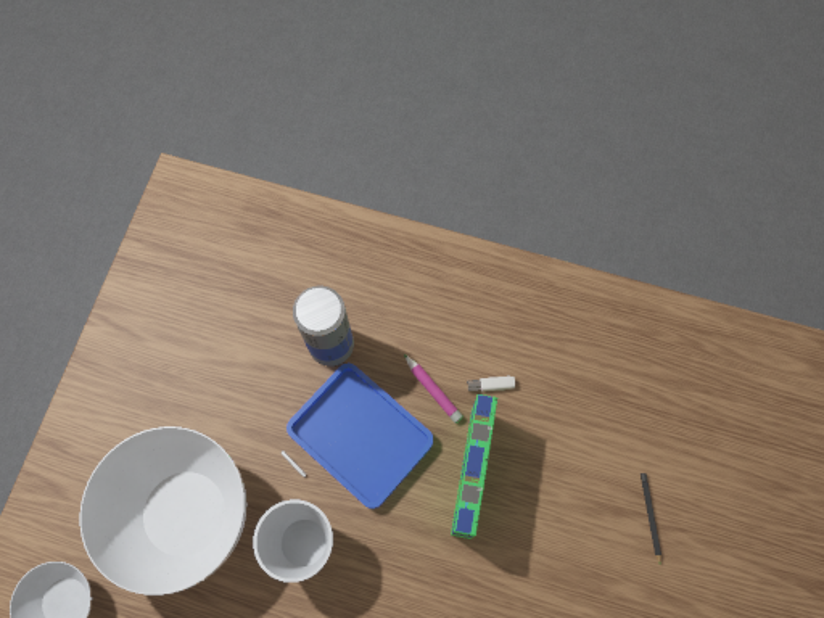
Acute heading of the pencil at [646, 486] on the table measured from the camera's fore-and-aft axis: 5°
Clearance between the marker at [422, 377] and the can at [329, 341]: 5.9 cm
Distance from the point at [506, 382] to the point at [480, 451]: 12.5 cm
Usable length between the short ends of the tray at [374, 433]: 12.5 cm
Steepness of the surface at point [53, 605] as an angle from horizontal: 0°
